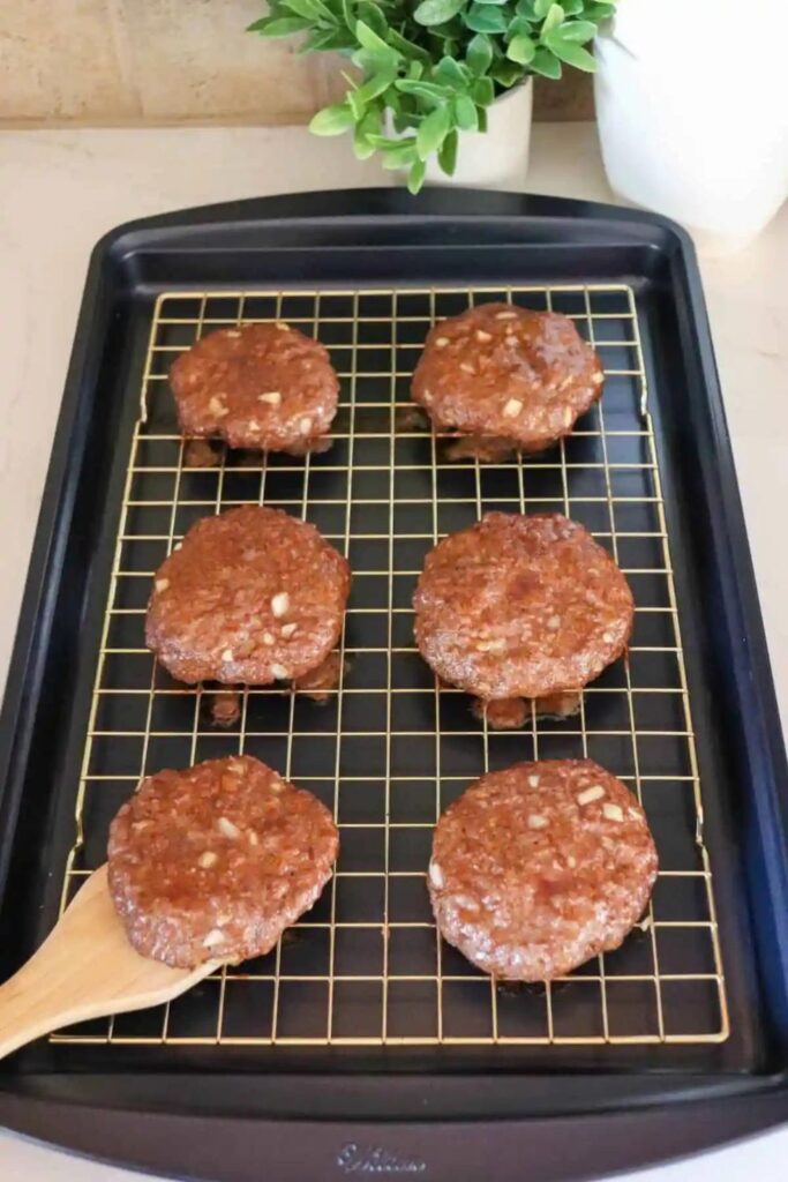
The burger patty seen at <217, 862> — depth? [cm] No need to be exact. The burger patty seen at <217, 862> sits about 70 centimetres away.
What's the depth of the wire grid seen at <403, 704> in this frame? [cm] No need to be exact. Maybe 76 centimetres.
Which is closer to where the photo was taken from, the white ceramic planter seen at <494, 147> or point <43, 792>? Point <43, 792> is the nearer one.
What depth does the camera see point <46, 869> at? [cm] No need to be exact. Roughly 73 centimetres.
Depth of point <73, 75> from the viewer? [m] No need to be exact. About 0.93 metres from the camera.
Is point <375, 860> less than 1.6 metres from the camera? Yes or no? yes
